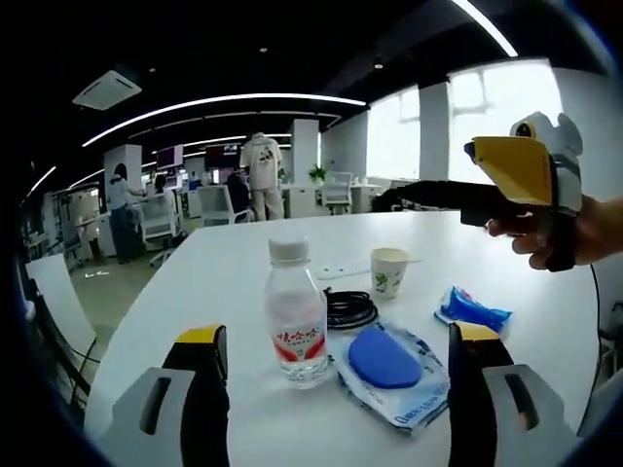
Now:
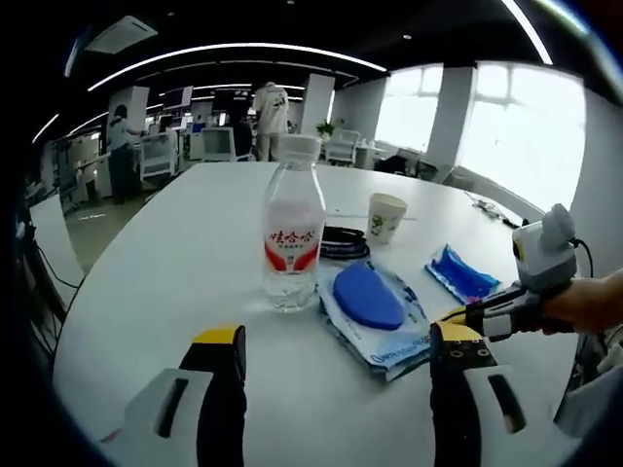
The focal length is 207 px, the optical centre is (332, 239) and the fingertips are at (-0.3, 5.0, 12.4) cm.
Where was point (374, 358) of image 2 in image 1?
[399, 420]
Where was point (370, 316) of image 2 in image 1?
[388, 379]
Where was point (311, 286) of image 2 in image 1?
[326, 360]
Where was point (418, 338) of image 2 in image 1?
[437, 387]
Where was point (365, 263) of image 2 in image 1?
[375, 325]
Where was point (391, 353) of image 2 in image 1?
[414, 410]
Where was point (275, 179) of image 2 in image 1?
[272, 277]
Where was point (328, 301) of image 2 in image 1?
[346, 373]
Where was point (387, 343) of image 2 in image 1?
[409, 401]
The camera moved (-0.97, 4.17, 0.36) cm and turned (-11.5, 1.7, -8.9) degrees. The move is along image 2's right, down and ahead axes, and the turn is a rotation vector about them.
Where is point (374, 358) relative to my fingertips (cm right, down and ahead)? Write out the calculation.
In image 1: (399, 420)
Lens distortion: too large to triangulate
Depth by eye ≈ 16.7 cm
Right of the camera ≈ 4.0 cm
Down from the camera ≈ 11.1 cm
Offset = (right, down, depth) − fingertips = (4.0, 11.1, 16.7) − (-0.3, 5.0, 12.4) = (4.3, 6.1, 4.3) cm
Between the fingers? no
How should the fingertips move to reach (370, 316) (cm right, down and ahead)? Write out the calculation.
In image 1: (388, 379)
Lens distortion: too large to triangulate
Depth by eye ≈ 21.4 cm
Right of the camera ≈ 4.2 cm
Down from the camera ≈ 8.5 cm
Offset = (right, down, depth) − fingertips = (4.2, 8.5, 21.4) − (-0.3, 5.0, 12.4) = (4.5, 3.5, 9.0) cm
Between the fingers? no
